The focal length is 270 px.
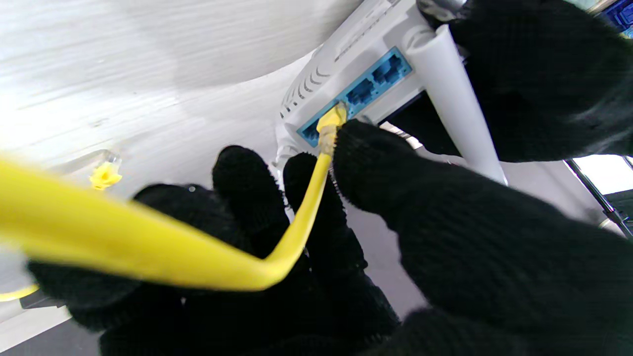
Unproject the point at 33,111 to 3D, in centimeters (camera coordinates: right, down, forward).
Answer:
(-14.2, -3.4, 13.4)

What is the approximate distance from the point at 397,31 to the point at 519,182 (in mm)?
764

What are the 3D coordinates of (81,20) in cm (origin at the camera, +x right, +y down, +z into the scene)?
(-9.6, -6.6, 10.9)

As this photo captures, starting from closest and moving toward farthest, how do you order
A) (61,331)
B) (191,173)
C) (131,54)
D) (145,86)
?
(131,54) → (145,86) → (191,173) → (61,331)

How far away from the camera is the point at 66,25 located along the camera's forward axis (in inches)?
4.25

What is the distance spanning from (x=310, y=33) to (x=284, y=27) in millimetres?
28

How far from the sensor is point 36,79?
0.121m

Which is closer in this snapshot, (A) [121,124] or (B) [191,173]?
(A) [121,124]

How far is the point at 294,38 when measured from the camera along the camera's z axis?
0.650 feet

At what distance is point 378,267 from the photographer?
0.506 metres

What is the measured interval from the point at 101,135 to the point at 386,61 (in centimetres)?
18.4

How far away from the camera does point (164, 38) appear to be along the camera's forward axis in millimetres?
139

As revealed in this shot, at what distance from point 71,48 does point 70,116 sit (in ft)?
0.161

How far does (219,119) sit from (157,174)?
9.3 centimetres

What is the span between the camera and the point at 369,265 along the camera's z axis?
50.3 centimetres

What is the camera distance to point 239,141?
1.023 ft

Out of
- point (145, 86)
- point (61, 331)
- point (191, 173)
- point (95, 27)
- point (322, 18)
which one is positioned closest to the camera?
point (95, 27)

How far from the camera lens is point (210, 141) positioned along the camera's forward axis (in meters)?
0.271

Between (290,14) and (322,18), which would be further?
(322,18)

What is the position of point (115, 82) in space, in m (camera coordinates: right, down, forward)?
(-0.108, -0.053, 0.146)

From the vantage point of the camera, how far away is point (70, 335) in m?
0.384

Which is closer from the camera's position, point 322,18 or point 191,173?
point 322,18

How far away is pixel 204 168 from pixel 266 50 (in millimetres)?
185
